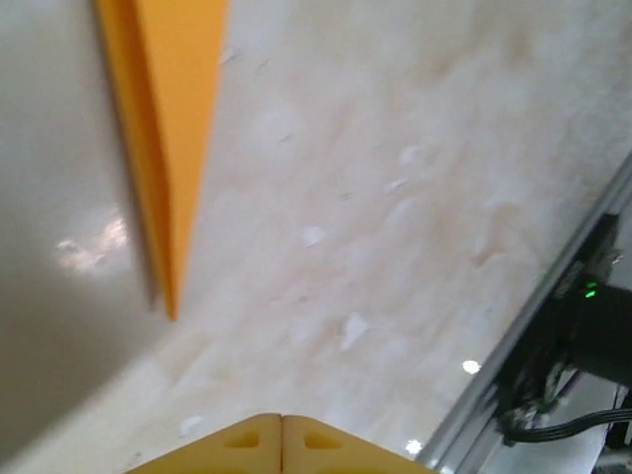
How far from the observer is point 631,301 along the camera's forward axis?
34.2 cm

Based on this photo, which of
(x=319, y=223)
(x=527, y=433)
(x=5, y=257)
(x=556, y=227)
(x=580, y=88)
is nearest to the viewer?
(x=5, y=257)

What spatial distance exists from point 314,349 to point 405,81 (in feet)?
0.266

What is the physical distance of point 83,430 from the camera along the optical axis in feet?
0.314

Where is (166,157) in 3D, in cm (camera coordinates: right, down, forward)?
(-2.6, -1.4, 9.1)

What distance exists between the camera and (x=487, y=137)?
20.9 cm

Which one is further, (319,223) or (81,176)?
(319,223)

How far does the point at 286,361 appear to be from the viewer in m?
0.142

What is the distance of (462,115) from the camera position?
188mm

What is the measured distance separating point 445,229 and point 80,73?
0.148 metres

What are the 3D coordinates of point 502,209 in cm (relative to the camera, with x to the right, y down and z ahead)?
(8.3, -1.2, 24.0)

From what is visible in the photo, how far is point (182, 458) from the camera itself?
72 mm

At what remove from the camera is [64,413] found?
0.301 ft

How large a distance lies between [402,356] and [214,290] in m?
0.104

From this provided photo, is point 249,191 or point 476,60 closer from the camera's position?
point 249,191

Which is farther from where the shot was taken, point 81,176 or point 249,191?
point 249,191

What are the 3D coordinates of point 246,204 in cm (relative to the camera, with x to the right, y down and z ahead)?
(-1.5, -0.7, 11.6)

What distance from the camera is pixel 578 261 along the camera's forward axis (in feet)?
1.210

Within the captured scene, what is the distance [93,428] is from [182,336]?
0.025 m

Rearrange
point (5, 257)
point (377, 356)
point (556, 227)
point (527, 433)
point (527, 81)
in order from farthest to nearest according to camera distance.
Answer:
point (527, 433) → point (556, 227) → point (527, 81) → point (377, 356) → point (5, 257)

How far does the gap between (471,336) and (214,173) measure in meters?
0.181

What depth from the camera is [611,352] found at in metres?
0.334

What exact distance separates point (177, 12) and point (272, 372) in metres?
0.090
